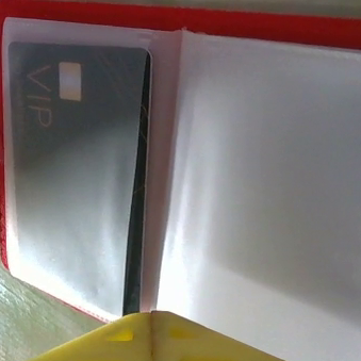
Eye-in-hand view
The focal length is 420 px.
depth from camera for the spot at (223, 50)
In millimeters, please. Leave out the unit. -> 108
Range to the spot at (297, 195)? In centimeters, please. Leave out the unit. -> 10.9
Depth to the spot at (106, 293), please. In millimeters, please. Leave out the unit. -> 139
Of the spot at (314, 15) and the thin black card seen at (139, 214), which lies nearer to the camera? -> spot at (314, 15)
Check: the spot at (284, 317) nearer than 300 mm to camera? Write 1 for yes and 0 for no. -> 1
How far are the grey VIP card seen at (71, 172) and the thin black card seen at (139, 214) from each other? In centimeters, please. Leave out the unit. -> 2.7
